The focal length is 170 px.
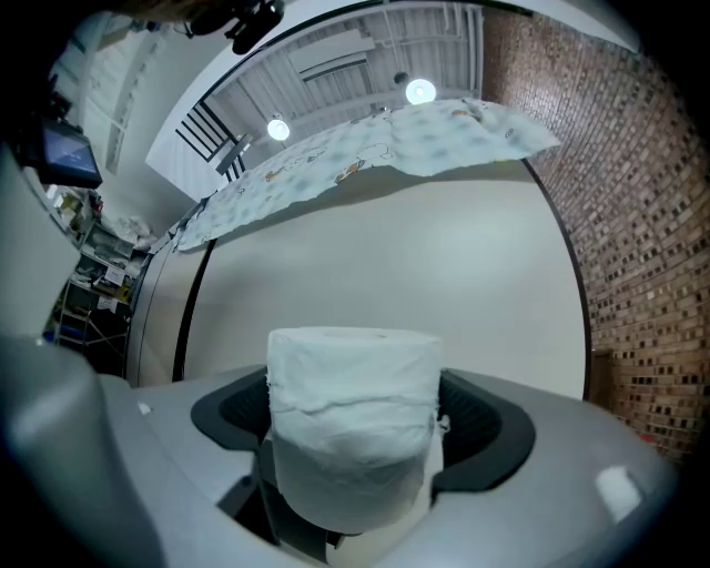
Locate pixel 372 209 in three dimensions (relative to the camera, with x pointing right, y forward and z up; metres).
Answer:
(0.026, 0.257, 0.120)

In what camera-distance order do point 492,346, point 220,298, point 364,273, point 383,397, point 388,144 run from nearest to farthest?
point 383,397 < point 492,346 < point 364,273 < point 388,144 < point 220,298

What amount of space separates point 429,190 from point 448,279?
149 millimetres

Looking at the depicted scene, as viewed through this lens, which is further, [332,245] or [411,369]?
[332,245]

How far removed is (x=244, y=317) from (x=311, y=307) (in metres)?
0.164

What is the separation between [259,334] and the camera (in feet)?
0.846

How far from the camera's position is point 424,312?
6.95 inches

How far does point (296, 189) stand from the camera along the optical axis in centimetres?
33.2

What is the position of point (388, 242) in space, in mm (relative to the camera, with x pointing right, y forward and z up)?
(45, 224, 56)

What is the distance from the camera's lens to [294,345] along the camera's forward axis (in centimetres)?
6.1

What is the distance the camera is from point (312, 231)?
0.292m

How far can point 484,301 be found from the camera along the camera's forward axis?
0.506 ft

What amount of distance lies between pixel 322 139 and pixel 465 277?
1.927ft

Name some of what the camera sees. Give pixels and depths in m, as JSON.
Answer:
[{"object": "roll", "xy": [352, 422], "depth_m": 0.052}]

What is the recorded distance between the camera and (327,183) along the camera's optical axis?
28.9cm

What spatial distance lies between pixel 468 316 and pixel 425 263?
0.079 m

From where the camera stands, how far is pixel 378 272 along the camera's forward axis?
0.702ft

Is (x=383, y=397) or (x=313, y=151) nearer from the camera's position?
(x=383, y=397)
